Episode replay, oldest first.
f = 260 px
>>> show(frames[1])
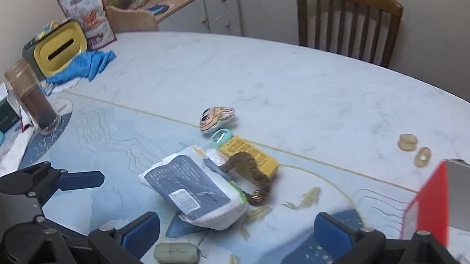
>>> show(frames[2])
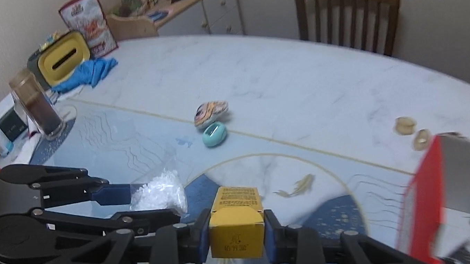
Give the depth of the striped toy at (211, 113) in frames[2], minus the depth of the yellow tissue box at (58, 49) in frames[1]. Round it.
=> -8 inches
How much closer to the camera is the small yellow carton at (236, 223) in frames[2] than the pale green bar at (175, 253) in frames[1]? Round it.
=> 6 inches
